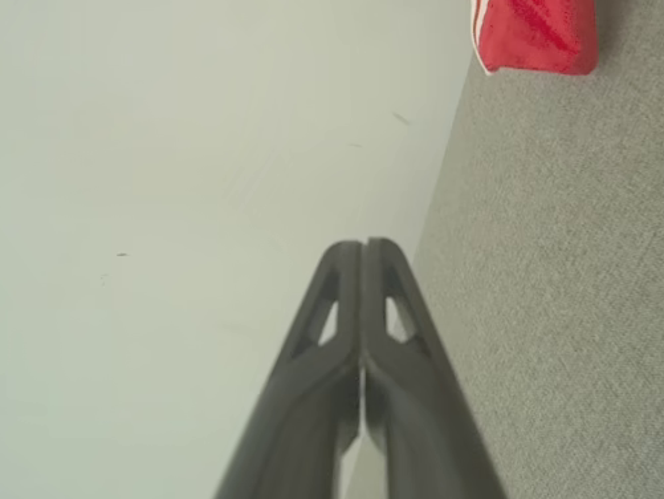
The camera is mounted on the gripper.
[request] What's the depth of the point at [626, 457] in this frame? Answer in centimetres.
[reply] ~19.7 centimetres
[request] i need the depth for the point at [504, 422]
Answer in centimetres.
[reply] ~27.8 centimetres
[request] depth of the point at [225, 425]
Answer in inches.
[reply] ~29.1 inches
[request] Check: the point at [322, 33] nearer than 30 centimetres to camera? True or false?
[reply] False
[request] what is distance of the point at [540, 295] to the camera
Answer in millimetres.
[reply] ~264 millimetres
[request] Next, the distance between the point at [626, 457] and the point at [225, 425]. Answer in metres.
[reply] ~0.598 metres
